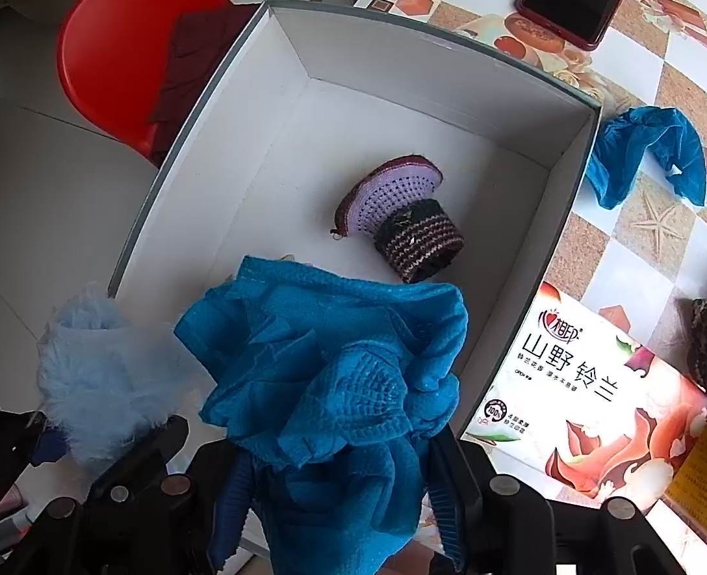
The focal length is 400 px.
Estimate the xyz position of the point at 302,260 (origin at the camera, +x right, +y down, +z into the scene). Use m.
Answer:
(-0.036, -0.019, 0.283)

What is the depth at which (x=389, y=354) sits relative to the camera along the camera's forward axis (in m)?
0.10

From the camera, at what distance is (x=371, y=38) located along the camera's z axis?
0.676ft

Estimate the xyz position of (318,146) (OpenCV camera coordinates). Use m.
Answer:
(-0.025, -0.106, 0.286)

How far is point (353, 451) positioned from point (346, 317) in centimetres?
3.3

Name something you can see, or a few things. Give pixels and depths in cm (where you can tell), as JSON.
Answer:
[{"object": "blue cloth", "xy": [331, 375], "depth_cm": 8.7}, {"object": "knitted shoes", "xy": [396, 213], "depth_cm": 22.3}, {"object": "table", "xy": [681, 56]}]

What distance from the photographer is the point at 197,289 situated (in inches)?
11.45

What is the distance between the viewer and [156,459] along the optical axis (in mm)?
128

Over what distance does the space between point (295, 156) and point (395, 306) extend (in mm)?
221

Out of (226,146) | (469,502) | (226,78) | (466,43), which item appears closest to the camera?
(469,502)

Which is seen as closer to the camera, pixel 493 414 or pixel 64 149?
pixel 493 414

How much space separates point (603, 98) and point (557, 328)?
201mm

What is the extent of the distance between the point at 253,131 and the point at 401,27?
12.9cm

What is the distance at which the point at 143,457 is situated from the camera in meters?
0.12

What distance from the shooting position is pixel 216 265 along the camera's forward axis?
29.7 centimetres

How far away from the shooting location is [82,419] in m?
0.12

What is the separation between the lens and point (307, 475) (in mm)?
92

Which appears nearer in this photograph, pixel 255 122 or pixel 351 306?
pixel 351 306
